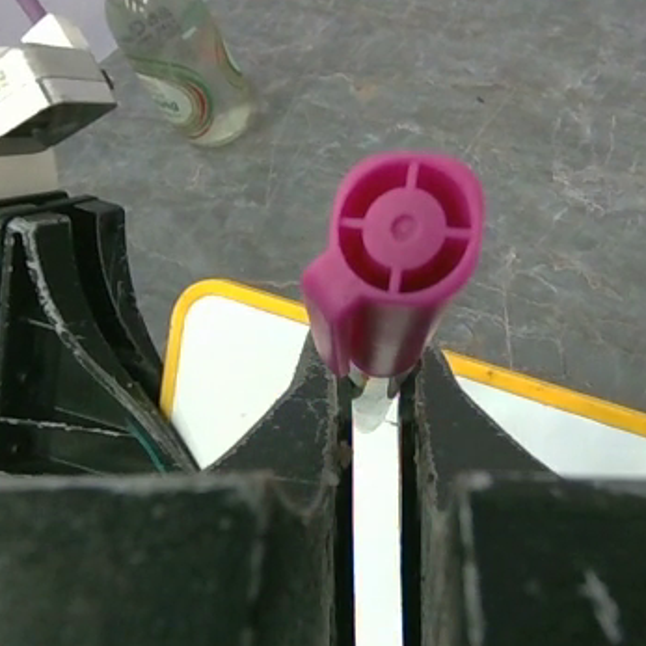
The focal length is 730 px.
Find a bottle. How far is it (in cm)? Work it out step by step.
Location: (162, 26)
Edges: (125, 54), (205, 6)
Size in the image = sqrt((205 - 125)^2 + (54 - 6)^2) = 93 px
Actual size: about 6.2 cm
Distance = focal length * actual size / size in the image = 730 * 6.2 / 93 = 48.7 cm
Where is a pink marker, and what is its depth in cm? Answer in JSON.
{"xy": [382, 222], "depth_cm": 6.4}
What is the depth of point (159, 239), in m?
0.512
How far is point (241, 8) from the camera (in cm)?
65.1
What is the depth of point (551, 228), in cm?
43.8
